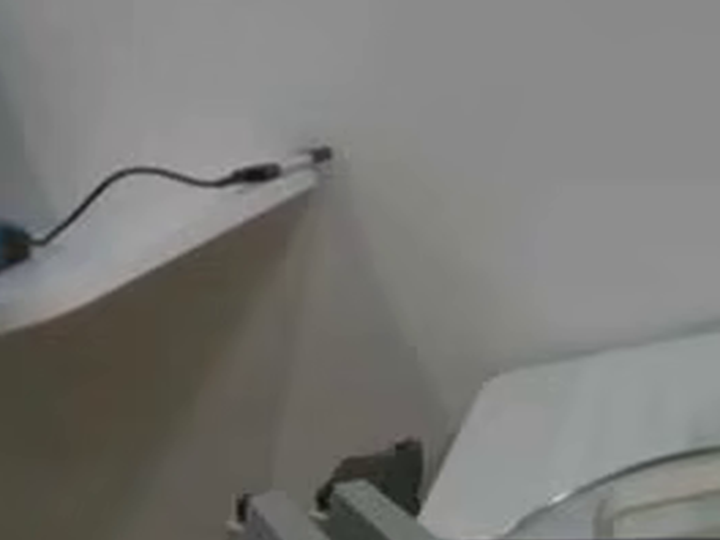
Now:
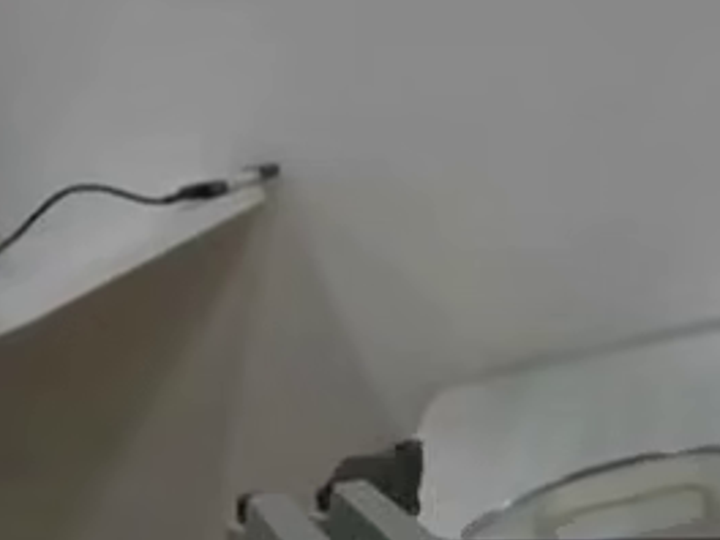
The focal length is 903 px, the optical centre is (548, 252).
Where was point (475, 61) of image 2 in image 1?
[530, 43]
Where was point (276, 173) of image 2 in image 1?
[329, 156]
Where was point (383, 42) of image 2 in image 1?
[436, 24]
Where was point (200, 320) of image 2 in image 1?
[251, 304]
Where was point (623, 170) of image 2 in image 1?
[680, 155]
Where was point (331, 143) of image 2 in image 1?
[383, 126]
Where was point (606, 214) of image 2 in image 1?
[662, 200]
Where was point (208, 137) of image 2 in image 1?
[260, 121]
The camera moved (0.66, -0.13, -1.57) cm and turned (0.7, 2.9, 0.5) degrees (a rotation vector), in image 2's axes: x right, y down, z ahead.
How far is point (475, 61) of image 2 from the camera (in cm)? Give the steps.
Match in image 1: (530, 43)
Lens distortion: small
Corrected for the turn = (530, 43) rotated by (-0.7, -2.9, -0.5) degrees = (483, 54)
Parallax in x = 483 − 475 = 8 px, too small to triangulate
Estimated depth ≈ 73.3 cm
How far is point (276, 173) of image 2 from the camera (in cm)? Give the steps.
Match in image 1: (329, 156)
Lens distortion: small
Corrected for the turn = (329, 156) rotated by (-0.7, -2.9, -0.5) degrees = (279, 168)
Parallax in y = 168 − 173 = -5 px, too small to triangulate
Estimated depth ≈ 76.9 cm
